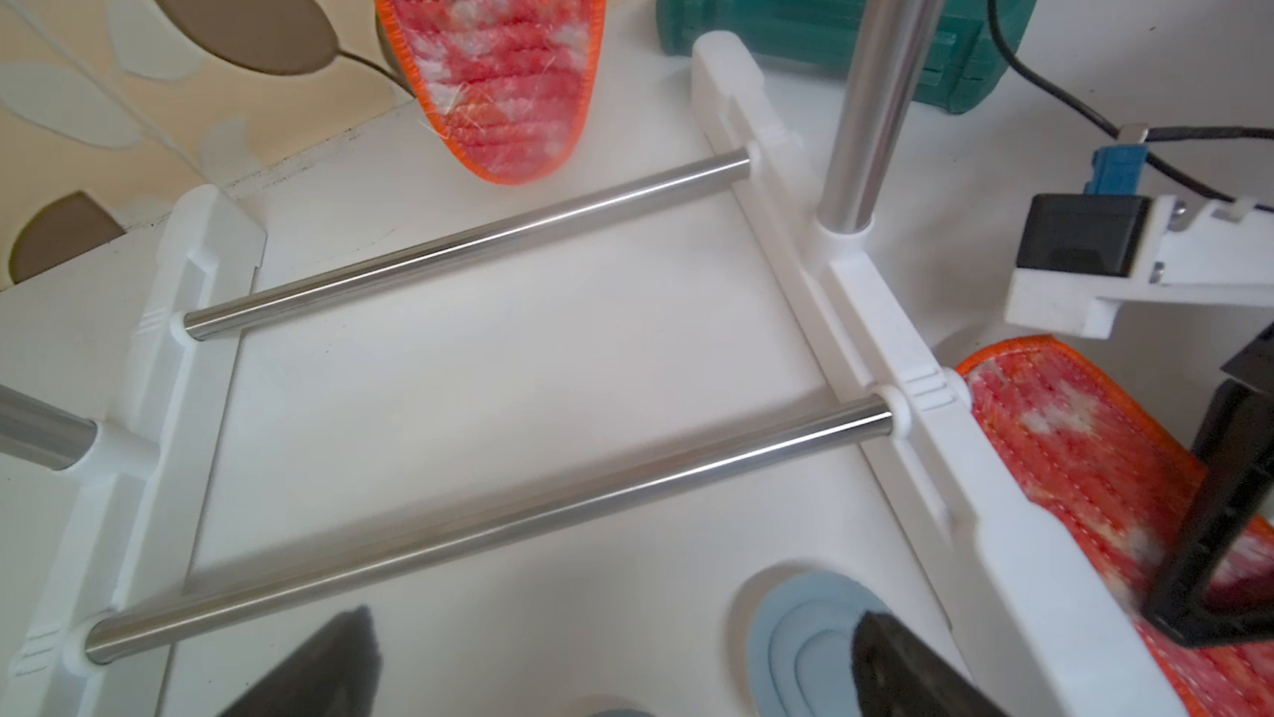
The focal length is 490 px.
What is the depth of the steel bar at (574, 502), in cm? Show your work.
Physical size ≈ 34.6 cm
Endpoints: (85, 646), (889, 410)
Size in the image = √((889 − 85)² + (646 − 410)²) = 838 px
Distance = focal length × physical size ÷ size in the image = 490 × 34.6 ÷ 838 = 20.2 cm
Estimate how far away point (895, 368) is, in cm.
20.4
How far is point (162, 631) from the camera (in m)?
0.206
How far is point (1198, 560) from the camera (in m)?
0.171
